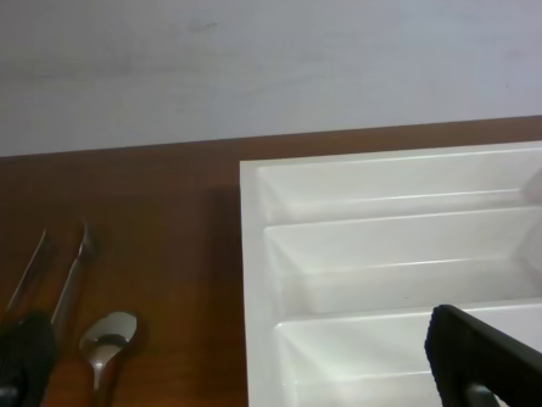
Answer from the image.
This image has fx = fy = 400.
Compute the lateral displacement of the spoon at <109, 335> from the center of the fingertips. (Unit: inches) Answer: 4 inches left
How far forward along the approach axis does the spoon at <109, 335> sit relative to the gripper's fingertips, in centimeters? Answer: 15 centimeters
